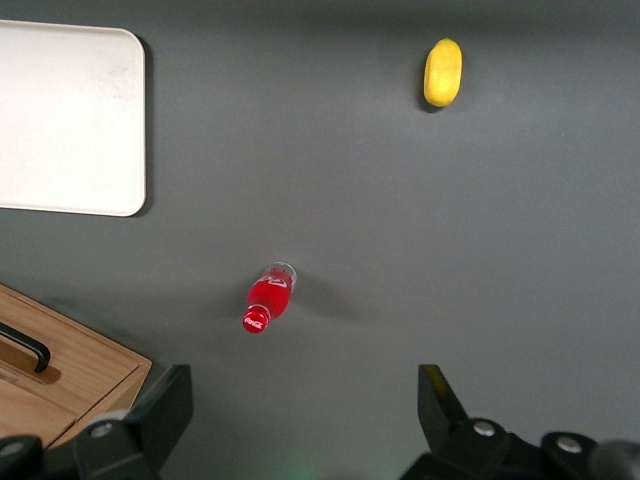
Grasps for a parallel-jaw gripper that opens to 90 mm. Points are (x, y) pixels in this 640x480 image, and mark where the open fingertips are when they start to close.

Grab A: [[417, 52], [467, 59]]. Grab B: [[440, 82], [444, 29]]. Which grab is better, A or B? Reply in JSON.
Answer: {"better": "A", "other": "finger_hits_object"}

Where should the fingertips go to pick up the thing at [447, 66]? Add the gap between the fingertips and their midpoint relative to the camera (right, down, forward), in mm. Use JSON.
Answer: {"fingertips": [[416, 71], [463, 76]], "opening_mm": 66, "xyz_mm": [162, -234, 536]}

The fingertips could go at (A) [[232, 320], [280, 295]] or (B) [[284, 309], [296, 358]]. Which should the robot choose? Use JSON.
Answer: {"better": "A", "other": "misses"}

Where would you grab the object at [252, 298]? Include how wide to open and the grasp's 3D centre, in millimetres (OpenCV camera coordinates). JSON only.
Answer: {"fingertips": [[237, 293], [285, 325]], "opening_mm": 71, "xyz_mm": [-76, 84, 469]}

